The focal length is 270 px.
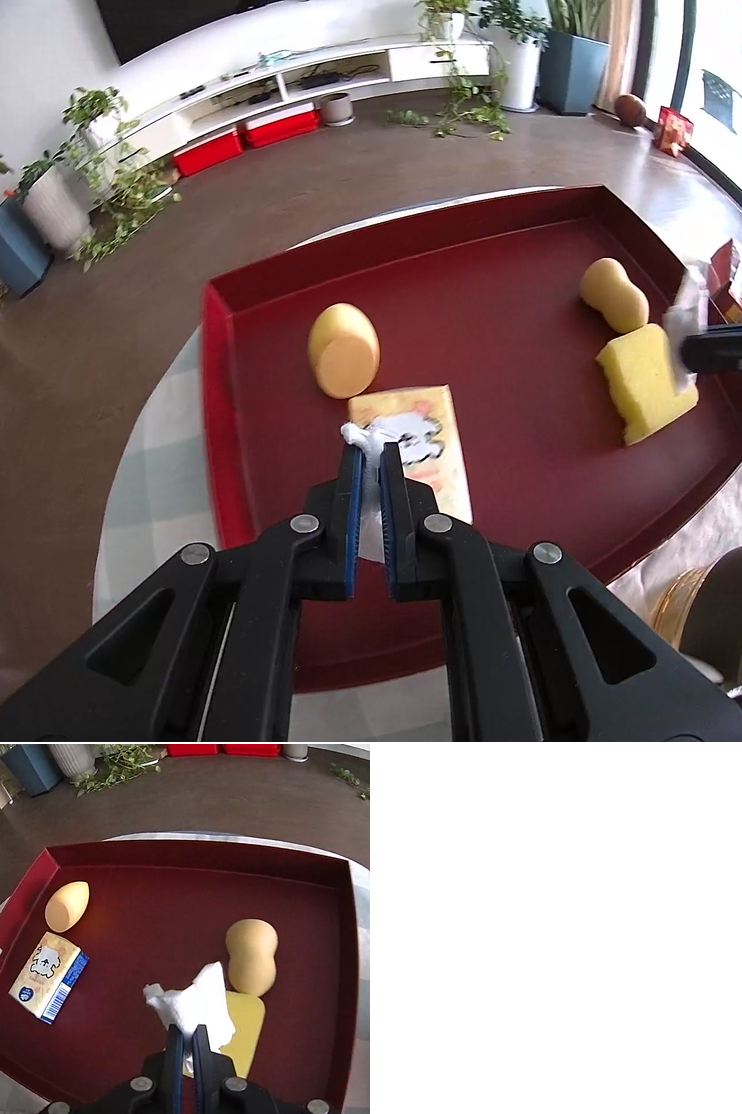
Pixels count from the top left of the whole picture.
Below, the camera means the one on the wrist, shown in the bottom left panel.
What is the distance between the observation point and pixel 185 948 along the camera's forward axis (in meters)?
0.233

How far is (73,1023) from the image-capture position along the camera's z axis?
0.700 feet

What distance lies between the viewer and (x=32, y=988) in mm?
210

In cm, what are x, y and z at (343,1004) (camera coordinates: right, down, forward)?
(11.8, 5.2, 16.7)

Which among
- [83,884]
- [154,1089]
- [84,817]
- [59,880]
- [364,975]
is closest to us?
[154,1089]

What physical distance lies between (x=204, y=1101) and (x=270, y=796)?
135.1 cm

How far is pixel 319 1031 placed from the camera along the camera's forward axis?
172 millimetres

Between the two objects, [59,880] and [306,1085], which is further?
[59,880]

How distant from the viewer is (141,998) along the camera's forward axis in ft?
0.707

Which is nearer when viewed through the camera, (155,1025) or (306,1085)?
(306,1085)

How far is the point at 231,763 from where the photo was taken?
1.410m

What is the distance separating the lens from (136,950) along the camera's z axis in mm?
241

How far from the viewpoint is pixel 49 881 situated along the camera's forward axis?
327 mm

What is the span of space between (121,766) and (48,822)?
58.8cm

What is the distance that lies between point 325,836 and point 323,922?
93.1 centimetres

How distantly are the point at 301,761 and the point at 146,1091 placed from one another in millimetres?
1863

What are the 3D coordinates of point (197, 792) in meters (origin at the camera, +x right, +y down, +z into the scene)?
(0.063, -0.712, 1.255)

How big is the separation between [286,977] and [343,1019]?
59 millimetres

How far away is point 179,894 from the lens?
0.879ft

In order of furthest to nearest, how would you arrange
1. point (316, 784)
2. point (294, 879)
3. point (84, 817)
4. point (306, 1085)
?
1. point (84, 817)
2. point (316, 784)
3. point (294, 879)
4. point (306, 1085)

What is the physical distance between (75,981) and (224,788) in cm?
131.6

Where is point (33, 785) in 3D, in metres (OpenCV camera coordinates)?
(-1.238, -1.241, 1.734)

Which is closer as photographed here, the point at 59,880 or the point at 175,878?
the point at 175,878
